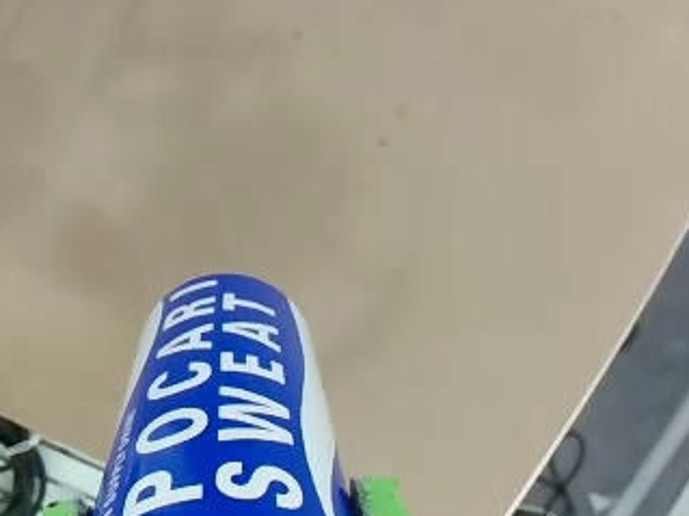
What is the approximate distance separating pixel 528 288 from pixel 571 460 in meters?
1.27

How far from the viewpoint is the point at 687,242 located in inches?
63.21

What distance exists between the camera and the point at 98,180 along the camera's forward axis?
44.1 centimetres

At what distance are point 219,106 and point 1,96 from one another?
0.13m

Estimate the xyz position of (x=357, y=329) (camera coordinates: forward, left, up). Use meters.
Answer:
(0.495, -0.008, -0.045)

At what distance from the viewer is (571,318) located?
528 millimetres

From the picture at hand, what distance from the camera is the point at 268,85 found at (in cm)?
45.3

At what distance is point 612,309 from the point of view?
21.05 inches

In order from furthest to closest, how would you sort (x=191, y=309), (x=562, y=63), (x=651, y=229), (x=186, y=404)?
(x=651, y=229)
(x=562, y=63)
(x=191, y=309)
(x=186, y=404)

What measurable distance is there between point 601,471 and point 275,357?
1.70 meters

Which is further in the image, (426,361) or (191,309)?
(426,361)

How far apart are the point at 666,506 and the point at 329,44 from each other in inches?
62.75

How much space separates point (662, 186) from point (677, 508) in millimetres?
1385

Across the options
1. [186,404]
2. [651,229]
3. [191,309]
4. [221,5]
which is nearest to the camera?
[186,404]

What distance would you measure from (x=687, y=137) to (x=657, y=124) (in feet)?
0.10

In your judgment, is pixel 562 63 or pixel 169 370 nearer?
pixel 169 370

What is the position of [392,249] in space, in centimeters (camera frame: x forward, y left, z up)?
(48.9, -3.0, 0.6)

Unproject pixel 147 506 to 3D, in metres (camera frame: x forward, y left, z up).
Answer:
(0.110, 0.029, -0.037)

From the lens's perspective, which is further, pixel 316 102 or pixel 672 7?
pixel 672 7

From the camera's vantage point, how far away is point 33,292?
0.45 m

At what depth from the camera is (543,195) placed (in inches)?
19.86

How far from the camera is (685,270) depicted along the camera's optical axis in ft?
5.30

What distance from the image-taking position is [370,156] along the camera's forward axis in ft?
1.56
